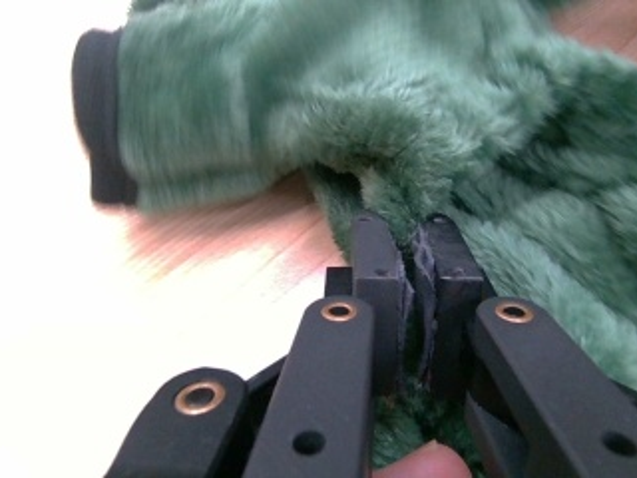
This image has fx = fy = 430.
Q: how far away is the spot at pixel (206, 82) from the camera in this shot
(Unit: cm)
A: 10.6 centimeters
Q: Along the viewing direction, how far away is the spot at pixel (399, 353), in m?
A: 0.083 meters
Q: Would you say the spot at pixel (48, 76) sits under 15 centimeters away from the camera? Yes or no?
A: No
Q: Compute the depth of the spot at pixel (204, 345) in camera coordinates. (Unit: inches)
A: 4.7 inches
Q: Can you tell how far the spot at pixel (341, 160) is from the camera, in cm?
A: 10.5 centimeters
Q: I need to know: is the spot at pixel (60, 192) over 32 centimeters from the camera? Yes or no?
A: No
